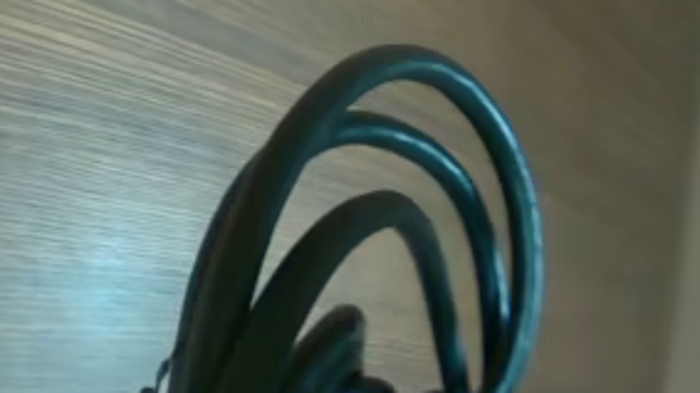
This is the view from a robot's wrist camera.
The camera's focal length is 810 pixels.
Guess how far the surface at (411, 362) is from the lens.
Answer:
47.5 centimeters
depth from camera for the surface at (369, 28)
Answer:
41.0 centimeters
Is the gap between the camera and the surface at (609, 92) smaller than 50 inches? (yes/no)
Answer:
yes
